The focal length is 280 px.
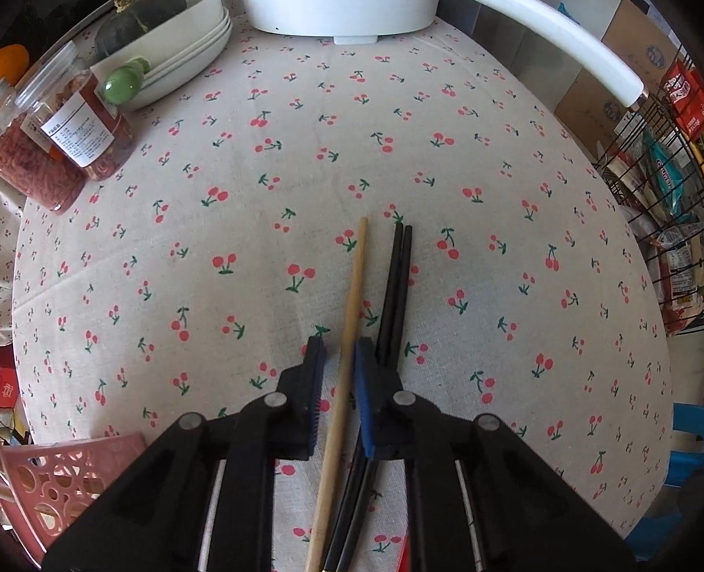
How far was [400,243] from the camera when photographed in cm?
13.9

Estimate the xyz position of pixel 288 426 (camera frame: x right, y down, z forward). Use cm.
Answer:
(-1.7, 4.0, 7.0)

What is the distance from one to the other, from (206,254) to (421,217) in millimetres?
120

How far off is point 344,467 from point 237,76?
0.293 metres

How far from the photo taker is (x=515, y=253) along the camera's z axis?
142mm

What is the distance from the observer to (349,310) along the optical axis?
0.430ft

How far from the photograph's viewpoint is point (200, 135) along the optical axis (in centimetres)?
15.7

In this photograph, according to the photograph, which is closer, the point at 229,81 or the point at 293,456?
the point at 293,456

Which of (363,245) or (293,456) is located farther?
(363,245)

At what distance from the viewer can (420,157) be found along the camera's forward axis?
0.156m

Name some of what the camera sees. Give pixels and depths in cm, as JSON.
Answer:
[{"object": "wooden chopstick", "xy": [351, 309], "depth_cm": 13.1}]

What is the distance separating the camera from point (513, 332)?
5.15 inches

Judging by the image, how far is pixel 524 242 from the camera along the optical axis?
0.144 meters

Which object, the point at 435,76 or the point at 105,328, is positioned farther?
the point at 435,76

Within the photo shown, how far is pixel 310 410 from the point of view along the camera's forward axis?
76mm

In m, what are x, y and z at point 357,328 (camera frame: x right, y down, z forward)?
(0.003, 0.020, 0.131)

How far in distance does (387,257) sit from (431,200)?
0.148 feet

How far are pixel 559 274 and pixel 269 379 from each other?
0.585 feet
